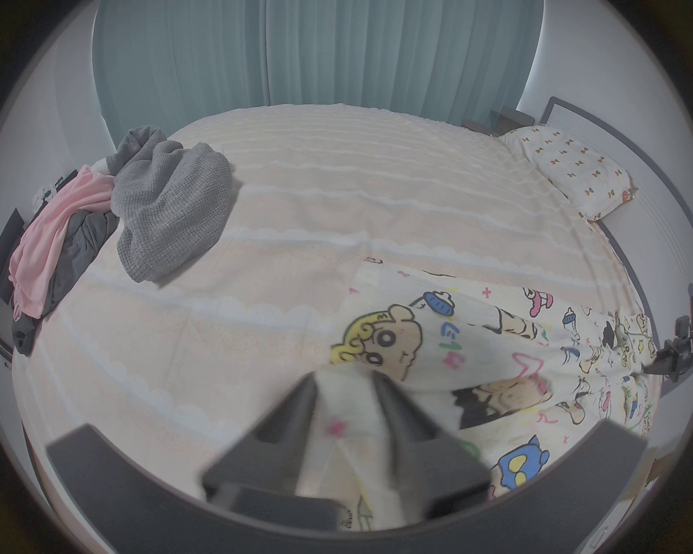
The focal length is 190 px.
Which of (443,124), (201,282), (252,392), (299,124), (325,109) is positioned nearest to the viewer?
(252,392)

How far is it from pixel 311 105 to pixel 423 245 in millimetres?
951

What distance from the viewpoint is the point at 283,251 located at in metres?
0.153

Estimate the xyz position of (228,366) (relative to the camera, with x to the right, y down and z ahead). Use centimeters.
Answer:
(-7.2, 5.6, 9.8)

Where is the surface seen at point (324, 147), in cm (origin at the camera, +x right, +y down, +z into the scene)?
(-3.8, -24.0, 30.4)

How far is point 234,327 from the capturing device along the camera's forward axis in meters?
0.113

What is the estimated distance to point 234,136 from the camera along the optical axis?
366 mm

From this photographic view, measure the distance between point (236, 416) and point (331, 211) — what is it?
187 millimetres

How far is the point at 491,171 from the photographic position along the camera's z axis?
1.104ft

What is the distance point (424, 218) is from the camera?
0.191 meters

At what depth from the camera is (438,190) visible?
9.17 inches

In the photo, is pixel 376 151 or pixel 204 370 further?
pixel 376 151

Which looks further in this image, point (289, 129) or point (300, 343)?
point (289, 129)

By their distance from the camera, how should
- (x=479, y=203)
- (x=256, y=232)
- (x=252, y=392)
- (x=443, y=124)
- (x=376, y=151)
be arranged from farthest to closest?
(x=443, y=124), (x=376, y=151), (x=479, y=203), (x=256, y=232), (x=252, y=392)

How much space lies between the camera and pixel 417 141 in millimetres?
382

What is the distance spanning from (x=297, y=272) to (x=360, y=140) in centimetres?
36.1

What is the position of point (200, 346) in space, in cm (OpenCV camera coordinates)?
(-9.7, 4.7, 10.3)

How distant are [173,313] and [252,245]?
0.286 feet

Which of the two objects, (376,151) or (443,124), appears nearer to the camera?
(376,151)

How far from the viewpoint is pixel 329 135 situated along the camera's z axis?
353mm

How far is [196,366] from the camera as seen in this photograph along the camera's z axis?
0.310ft

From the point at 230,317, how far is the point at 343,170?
9.26 inches

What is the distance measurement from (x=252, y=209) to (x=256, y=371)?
165 mm
